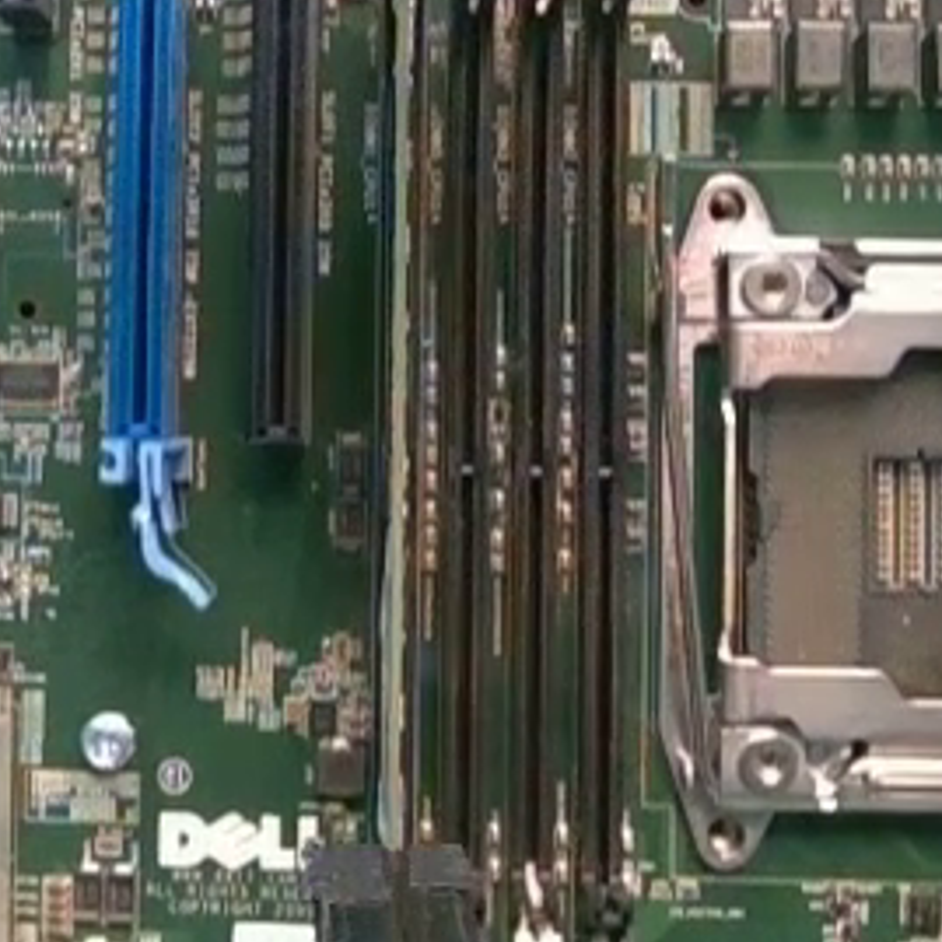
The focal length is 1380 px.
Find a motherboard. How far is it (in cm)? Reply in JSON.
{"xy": [411, 225], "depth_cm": 21.1}
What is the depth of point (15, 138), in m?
0.218
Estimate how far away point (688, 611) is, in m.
0.205
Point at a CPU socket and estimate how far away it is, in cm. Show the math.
Location: (901, 442)
Opposite edges: (916, 240), (923, 811)
Apparent size = √((923 − 916)² + (811 − 240)²) = 571 px
Real size ≈ 8.4 cm
Distance from the camera = focal length × real size / apparent size = 1380 × 8.4 / 571 = 20.3 cm
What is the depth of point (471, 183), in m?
0.212
